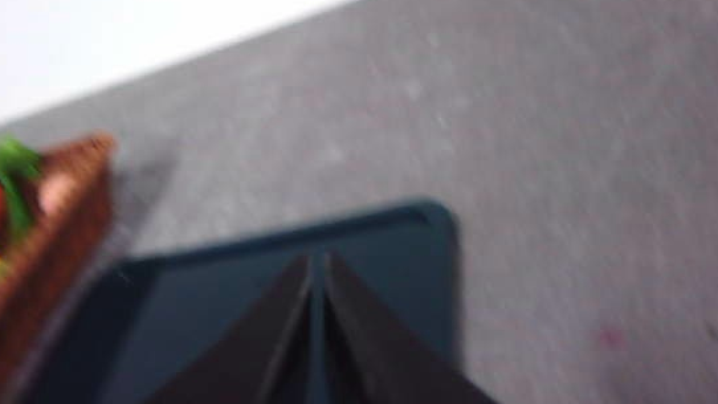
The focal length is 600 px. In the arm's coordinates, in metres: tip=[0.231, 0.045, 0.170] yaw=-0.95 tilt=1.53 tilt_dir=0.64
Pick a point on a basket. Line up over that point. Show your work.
Basket: pixel (0, 341)
Spot straight below the gripper: below the picture
Offset right in the picture: about -0.270 m
Offset up in the picture: about 0.195 m
Picture right, in the arm's axes = (cos(yaw), sin(yaw)) = (cos(-0.95), sin(-0.95)) = (0.582, -0.813)
Picture up, in the arm's axes = (-sin(yaw), cos(yaw)) = (0.813, 0.582)
Move = offset right * picture right + offset up * picture up = -0.270 * (0.582, -0.813) + 0.195 * (0.813, 0.582) = (0.001, 0.333) m
Goal = tip + move = (0.231, 0.045) + (0.001, 0.333) = (0.232, 0.378) m
Length of the move = sqrt(0.001^2 + 0.333^2) = 0.333 m
Lined up before moving (within 0.02 m)? 0.333 >= 0.02, so no
